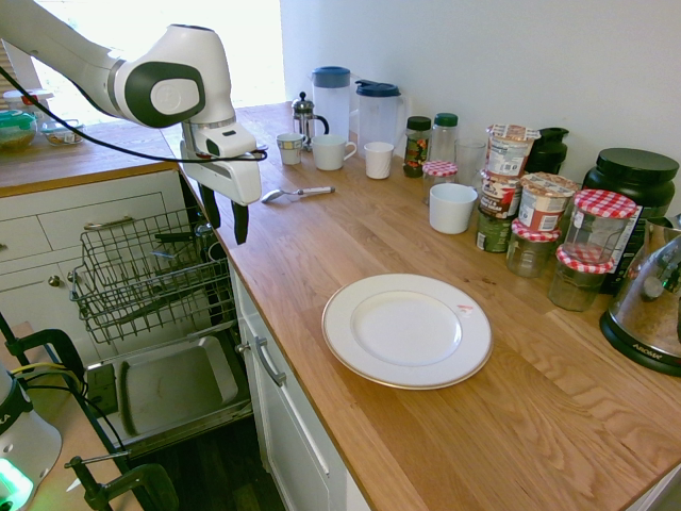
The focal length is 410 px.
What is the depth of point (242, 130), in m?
0.667
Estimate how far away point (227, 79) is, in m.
0.627
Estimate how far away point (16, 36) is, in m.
0.497
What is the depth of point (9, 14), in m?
0.449
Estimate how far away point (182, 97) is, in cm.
56.6
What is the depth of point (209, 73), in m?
0.599
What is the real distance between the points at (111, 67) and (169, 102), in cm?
9.4
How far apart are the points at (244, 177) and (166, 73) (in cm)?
17.4
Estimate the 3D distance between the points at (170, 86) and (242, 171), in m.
0.151
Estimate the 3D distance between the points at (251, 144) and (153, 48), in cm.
17.9
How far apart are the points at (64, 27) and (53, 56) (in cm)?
4.1
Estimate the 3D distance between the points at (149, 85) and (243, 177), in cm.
17.6
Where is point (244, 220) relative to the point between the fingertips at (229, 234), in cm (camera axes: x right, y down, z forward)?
4.2, -2.2, -5.7
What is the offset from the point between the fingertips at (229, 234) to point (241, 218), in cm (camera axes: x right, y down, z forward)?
3.8, -2.5, -6.5
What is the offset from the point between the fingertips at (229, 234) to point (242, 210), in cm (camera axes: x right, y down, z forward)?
4.2, -3.9, -7.4
